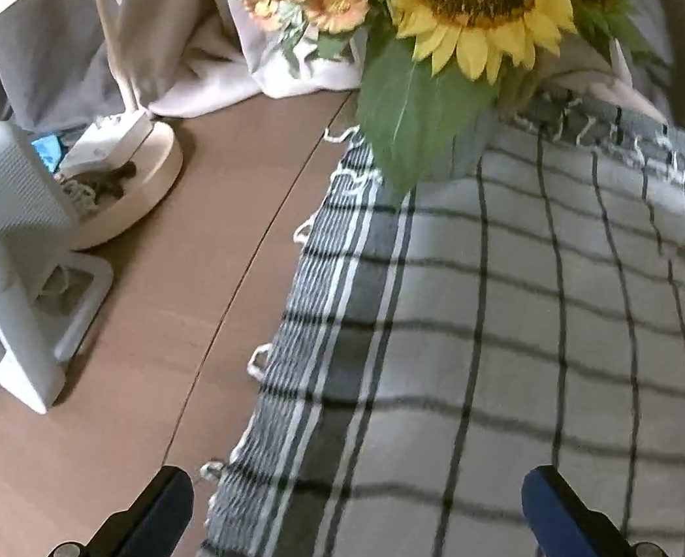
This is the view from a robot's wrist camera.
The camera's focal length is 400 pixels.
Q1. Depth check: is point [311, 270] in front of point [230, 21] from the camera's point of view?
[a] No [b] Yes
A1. b

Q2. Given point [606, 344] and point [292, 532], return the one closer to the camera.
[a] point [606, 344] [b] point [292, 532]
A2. b

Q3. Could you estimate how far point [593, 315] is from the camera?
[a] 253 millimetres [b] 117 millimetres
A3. a

